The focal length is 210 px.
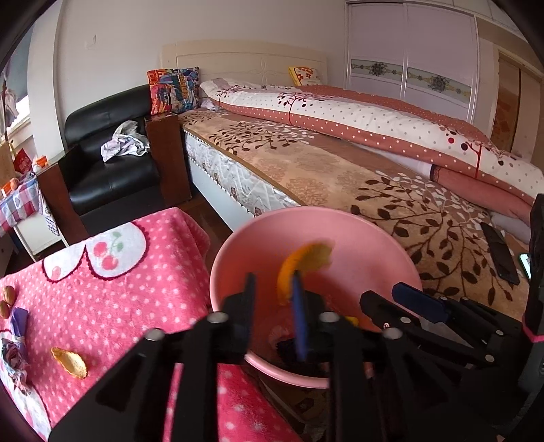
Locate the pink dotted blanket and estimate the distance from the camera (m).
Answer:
(112, 292), 0.199 m

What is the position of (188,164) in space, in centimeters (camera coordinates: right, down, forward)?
(-50.5, -35.5, 115.0)

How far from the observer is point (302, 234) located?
291mm

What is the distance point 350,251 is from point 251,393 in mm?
226

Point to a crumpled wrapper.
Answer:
(15, 356)

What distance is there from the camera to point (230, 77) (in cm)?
139.7

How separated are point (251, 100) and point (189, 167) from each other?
561 mm

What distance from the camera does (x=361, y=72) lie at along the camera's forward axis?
2.034 meters

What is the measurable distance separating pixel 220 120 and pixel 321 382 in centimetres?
101.2

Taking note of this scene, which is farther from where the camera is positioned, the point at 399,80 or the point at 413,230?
the point at 399,80

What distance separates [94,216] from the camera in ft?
2.765

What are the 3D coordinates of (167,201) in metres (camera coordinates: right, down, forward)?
(-0.618, -0.133, 1.124)

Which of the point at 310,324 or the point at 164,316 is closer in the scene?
the point at 310,324

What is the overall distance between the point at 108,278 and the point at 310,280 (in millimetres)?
314

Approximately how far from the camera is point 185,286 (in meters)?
0.210

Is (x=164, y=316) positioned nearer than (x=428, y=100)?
Yes

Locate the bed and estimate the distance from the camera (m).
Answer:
[340, 177], 0.400 m

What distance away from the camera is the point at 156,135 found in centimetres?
88.5

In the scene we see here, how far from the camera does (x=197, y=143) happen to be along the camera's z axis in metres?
0.879

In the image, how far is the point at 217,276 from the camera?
0.189 metres

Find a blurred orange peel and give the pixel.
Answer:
(307, 256)
